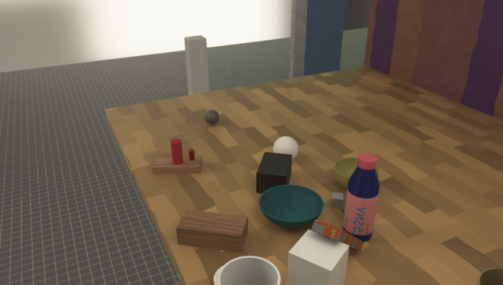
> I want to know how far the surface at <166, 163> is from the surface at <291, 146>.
27.3 cm
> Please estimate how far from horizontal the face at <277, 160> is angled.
0°
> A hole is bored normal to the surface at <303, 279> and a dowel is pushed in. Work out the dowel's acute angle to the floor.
0°
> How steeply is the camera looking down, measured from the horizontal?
27°
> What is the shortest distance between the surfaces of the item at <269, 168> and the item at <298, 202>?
1.2 cm
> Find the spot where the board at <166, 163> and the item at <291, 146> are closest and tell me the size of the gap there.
16.1 cm
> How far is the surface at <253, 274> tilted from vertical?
0°
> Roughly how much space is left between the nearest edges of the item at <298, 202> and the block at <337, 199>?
3.1 cm
